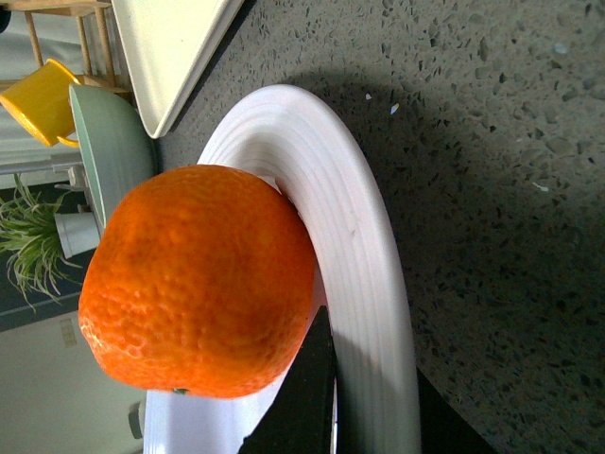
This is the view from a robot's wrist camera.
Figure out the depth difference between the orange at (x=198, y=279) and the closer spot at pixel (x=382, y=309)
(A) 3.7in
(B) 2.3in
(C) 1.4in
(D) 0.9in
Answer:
(D)
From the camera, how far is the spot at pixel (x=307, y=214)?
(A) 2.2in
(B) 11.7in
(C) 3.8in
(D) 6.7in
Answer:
(C)
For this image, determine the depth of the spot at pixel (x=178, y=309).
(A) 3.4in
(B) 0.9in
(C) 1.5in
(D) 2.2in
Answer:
(A)
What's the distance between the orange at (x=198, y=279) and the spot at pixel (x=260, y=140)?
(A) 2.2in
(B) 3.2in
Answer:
(A)
